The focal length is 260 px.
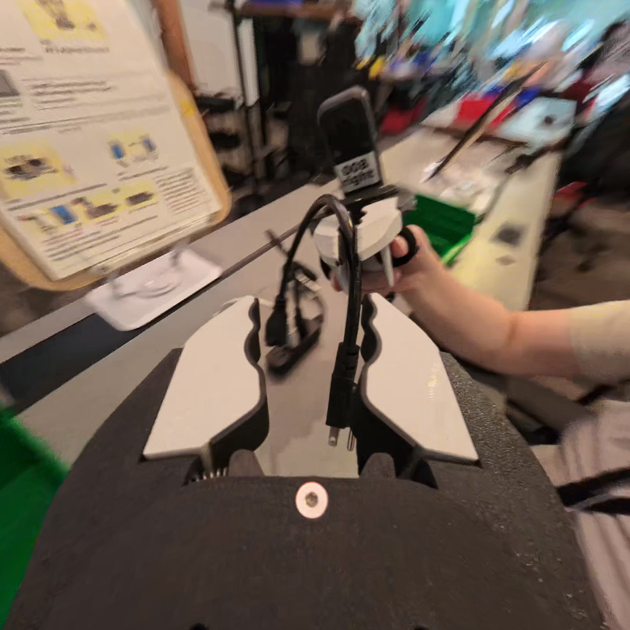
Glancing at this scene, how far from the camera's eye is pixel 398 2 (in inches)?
144.20

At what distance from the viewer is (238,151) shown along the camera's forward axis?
3.174 meters

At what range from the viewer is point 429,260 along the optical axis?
0.324 meters

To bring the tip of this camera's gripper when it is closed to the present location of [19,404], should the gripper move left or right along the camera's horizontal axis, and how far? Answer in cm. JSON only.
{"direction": "left", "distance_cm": 42.3}

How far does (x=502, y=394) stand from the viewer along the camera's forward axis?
42.5cm

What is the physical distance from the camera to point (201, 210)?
48.8 cm

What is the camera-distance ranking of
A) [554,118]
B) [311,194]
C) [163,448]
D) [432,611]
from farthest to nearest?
[554,118], [311,194], [163,448], [432,611]

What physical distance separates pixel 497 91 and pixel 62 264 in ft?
8.569

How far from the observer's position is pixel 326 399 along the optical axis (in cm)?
40.9

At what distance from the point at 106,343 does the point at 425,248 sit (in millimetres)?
530

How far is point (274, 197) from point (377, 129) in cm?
360.7

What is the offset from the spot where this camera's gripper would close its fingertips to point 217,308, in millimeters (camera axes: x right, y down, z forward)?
(-195, -4, 386)

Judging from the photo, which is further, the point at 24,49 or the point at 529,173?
the point at 529,173

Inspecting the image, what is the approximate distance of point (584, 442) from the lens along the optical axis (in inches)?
13.25

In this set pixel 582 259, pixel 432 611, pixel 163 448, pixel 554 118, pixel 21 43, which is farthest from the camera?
pixel 582 259

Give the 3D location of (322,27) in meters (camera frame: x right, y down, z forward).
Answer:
(0.061, -2.260, 2.079)

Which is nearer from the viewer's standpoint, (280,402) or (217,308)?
(280,402)

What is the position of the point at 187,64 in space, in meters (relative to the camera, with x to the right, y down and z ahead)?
(-1.094, -2.153, 2.274)

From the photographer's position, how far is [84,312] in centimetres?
50.7

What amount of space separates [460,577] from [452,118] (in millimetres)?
2301

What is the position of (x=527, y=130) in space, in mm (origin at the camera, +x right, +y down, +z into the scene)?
(1238, -1074, 1540)

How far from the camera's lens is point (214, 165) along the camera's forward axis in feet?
1.636

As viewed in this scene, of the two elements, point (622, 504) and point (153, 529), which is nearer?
point (153, 529)

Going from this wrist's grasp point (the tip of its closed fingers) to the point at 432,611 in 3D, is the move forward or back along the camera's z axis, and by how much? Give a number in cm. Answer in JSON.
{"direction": "back", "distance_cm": 10.6}

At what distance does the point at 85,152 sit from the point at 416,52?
5.537 meters

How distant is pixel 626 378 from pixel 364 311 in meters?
0.421

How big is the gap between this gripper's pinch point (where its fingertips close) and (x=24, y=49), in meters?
0.476
